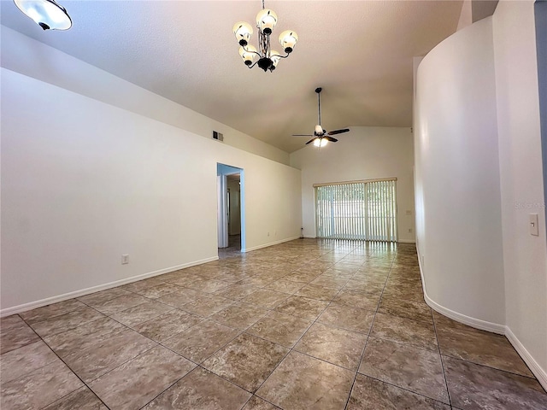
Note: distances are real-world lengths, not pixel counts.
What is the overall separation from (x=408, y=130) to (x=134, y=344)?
811 centimetres

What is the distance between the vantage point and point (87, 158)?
298cm

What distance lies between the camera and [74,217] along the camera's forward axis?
9.30 ft

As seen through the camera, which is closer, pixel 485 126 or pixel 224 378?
pixel 224 378

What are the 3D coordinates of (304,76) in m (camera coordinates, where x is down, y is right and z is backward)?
(-2.46, 0.60, -4.12)

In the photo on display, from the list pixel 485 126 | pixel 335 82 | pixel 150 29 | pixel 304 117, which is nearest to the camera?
pixel 485 126

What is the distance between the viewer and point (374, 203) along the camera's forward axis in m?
7.31

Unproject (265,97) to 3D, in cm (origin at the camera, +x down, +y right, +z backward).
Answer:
(-237, -18, -476)

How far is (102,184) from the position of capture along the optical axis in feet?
10.2

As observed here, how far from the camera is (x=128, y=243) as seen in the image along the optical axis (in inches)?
132

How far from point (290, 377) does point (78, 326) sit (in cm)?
212

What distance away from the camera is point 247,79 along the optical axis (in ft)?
13.4

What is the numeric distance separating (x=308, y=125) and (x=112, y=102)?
16.5ft

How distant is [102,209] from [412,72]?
553cm

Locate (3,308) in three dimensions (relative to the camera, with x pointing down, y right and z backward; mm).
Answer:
(1114, -2894, -2312)

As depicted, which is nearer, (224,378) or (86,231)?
(224,378)

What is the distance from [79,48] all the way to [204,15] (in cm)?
191

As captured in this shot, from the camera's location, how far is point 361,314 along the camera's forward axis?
219 centimetres

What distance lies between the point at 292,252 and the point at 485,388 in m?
4.36

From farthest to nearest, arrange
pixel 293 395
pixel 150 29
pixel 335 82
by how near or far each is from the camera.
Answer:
1. pixel 335 82
2. pixel 150 29
3. pixel 293 395

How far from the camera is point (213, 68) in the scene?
369 centimetres

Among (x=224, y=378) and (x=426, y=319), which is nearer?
(x=224, y=378)

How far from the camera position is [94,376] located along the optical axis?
1426mm
